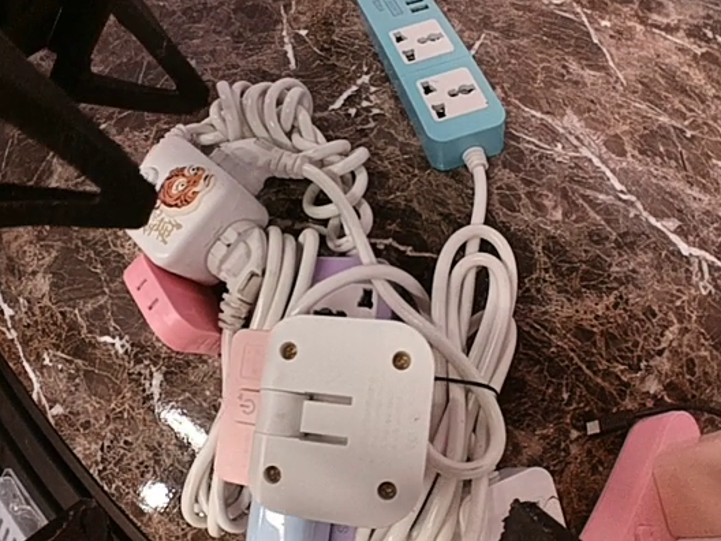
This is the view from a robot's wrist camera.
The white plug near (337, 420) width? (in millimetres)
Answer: It measures about 54 mm.
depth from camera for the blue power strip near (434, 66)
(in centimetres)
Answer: The blue power strip near (434, 66) sits about 25.4 cm away.
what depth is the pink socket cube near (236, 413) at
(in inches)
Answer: Around 6.6 in.
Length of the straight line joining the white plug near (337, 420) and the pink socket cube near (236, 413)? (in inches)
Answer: My estimate is 1.8 in.
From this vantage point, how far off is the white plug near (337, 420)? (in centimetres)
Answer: Its depth is about 13.9 cm.
